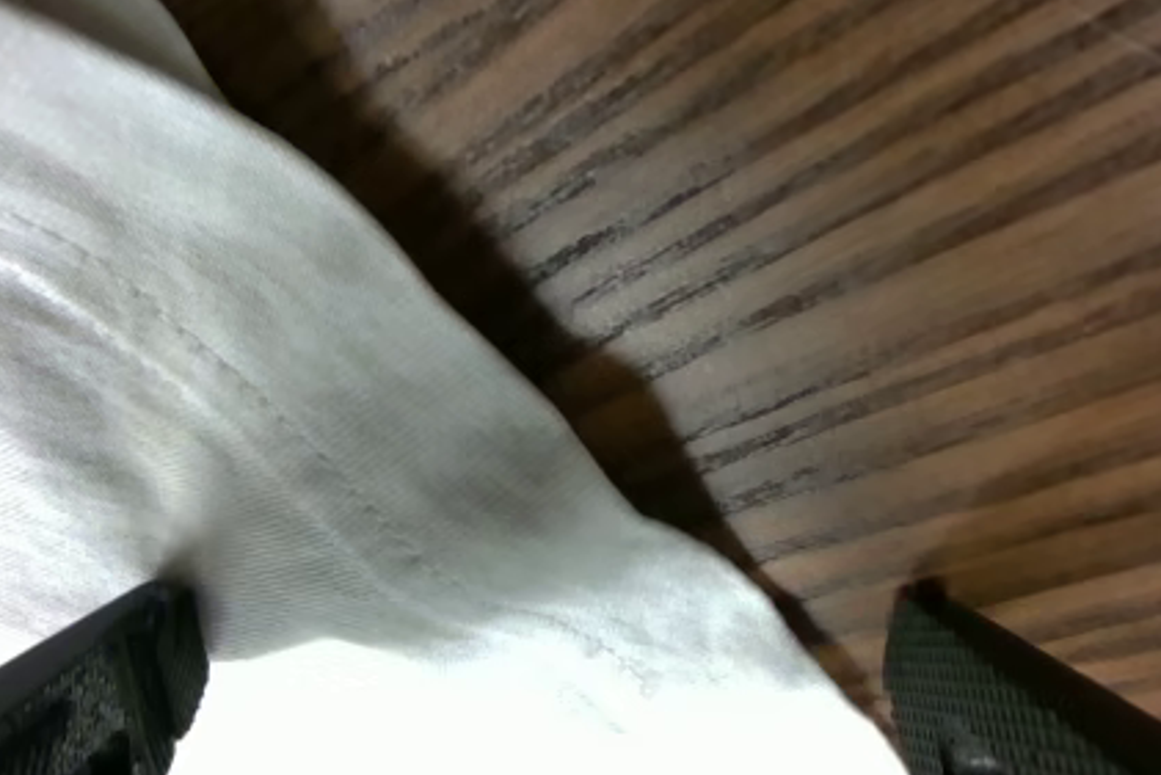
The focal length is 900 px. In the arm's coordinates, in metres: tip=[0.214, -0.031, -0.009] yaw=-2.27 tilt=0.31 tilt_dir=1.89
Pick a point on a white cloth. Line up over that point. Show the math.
White cloth: pixel (73, 368)
Spot straight below the gripper: (544, 629)
Offset right in the picture: about -0.041 m
Offset up in the picture: about 0.033 m
Picture right, in the arm's axes = (cos(yaw), sin(yaw)) = (cos(-2.27), sin(-2.27)) = (-0.644, -0.765)
Picture up, in the arm's axes = (-sin(yaw), cos(yaw)) = (0.765, -0.644)
Move = offset right * picture right + offset up * picture up = -0.041 * (-0.644, -0.765) + 0.033 * (0.765, -0.644) = (0.052, 0.010) m
Target = tip + move = (0.214, -0.031) + (0.052, 0.010) = (0.266, -0.021) m
Distance to move = sqrt(0.052^2 + 0.010^2) = 0.053 m
Lined up already (within 0.02 m)? 0.053 >= 0.02, so no
